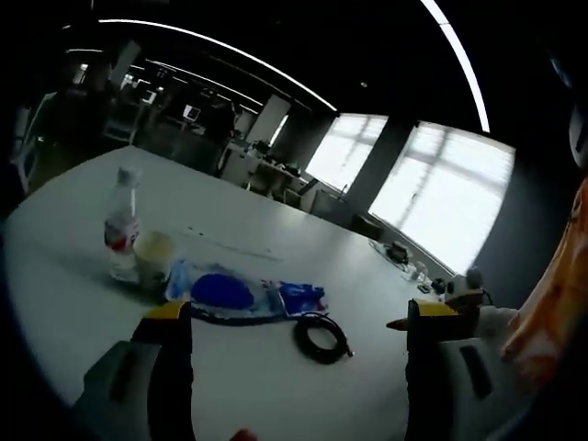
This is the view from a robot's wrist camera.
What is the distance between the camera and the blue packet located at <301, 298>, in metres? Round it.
Maybe 0.39 metres.

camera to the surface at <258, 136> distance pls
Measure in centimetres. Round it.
549 centimetres or so.

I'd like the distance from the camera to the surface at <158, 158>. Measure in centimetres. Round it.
72 centimetres, roughly.

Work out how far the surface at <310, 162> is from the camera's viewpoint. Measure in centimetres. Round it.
Depth: 468 centimetres.

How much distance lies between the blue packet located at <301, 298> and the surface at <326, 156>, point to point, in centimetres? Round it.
About 420 centimetres, straight-line.

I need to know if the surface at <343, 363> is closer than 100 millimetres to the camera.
Nope.

